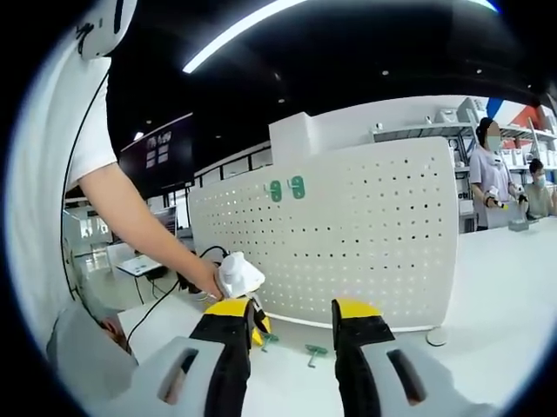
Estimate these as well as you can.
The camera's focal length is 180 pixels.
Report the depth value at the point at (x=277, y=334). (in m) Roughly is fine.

About 0.35 metres

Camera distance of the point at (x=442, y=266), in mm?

About 233 millimetres

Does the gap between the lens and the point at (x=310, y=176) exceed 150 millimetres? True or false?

True

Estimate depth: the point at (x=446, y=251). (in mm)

About 229 millimetres

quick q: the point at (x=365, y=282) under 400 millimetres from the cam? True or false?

True

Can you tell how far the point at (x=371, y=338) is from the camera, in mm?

About 60 millimetres

